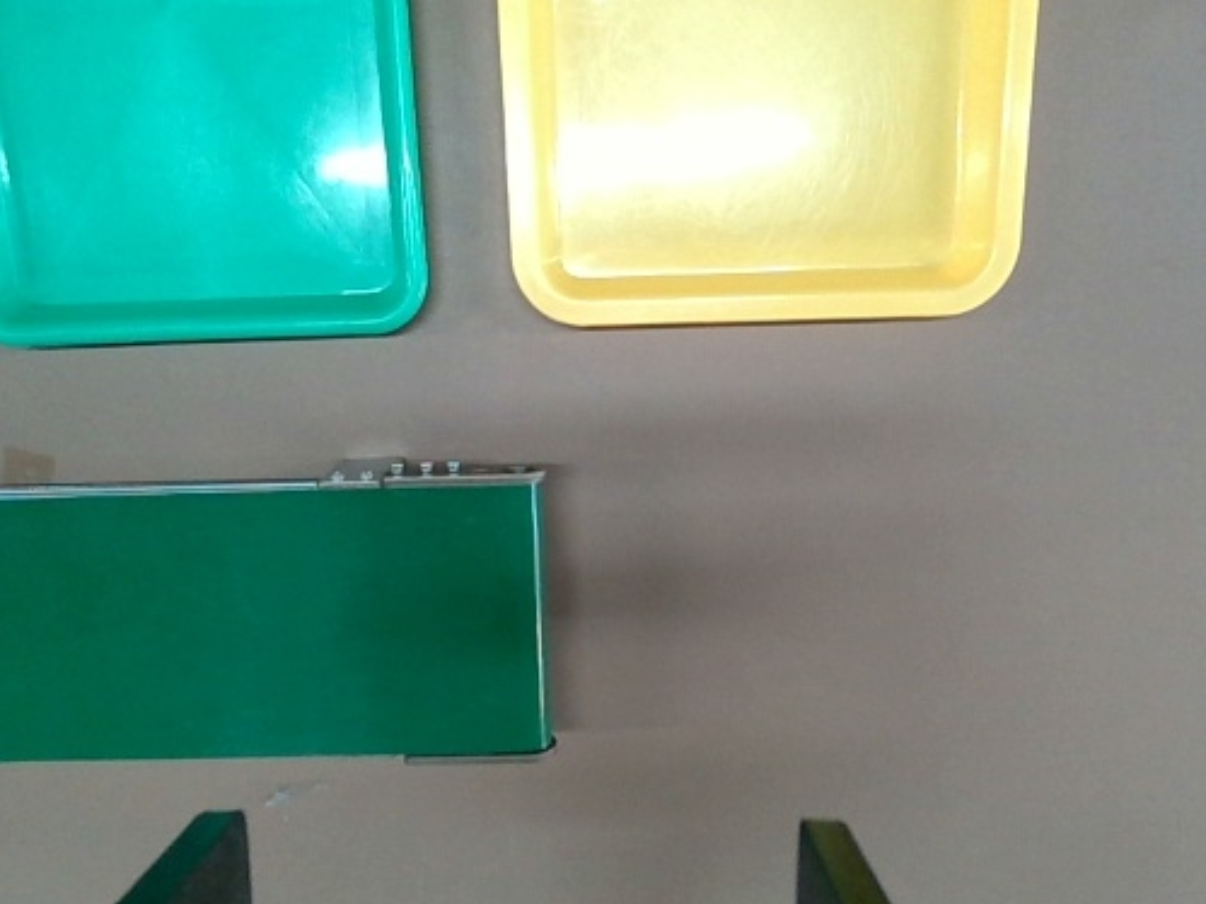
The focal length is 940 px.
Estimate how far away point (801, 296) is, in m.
0.497
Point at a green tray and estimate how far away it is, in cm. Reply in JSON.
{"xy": [177, 124], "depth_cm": 49.7}
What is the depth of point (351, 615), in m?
0.490
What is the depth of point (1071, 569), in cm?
55.5
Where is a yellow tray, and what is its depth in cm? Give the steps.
Position in the image: (769, 112)
Edges: (506, 122), (1028, 122)
Size in pixels = 1028 - 506 = 522 px
True size: about 26.5 cm
Depth = focal length * true size / size in pixels = 940 * 26.5 / 522 = 47.7 cm
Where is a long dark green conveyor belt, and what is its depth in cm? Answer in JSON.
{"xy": [177, 619], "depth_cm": 49.1}
